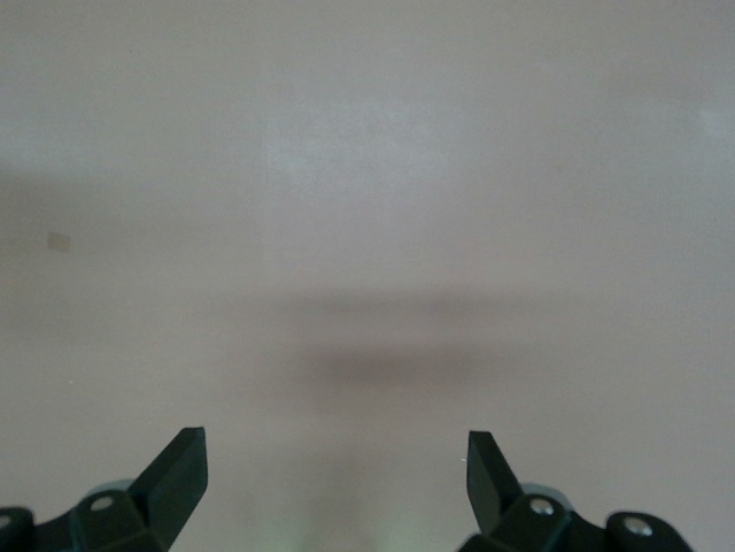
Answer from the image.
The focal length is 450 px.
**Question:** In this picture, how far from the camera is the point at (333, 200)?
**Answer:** 57.3 cm.

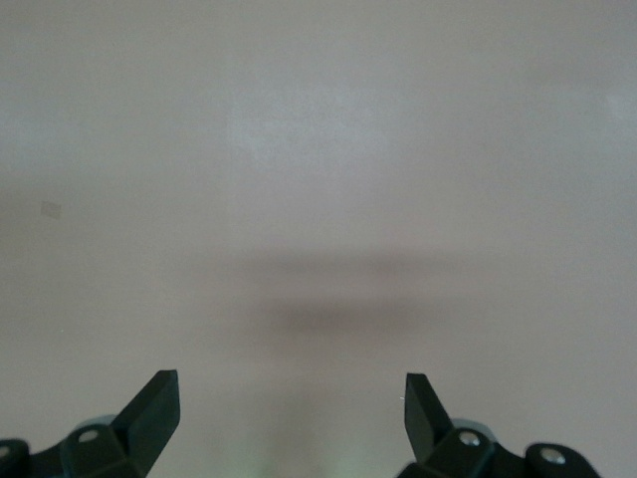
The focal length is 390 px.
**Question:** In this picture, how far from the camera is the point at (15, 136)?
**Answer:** 56.7 cm.

